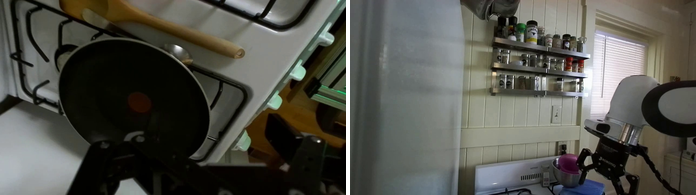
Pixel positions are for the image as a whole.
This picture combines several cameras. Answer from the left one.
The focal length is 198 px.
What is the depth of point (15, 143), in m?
0.45
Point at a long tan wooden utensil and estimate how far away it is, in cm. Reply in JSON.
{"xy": [189, 34], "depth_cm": 30.7}
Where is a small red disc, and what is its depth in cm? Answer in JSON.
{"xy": [139, 102], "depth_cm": 37.5}
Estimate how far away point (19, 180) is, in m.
0.40
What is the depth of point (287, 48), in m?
0.30
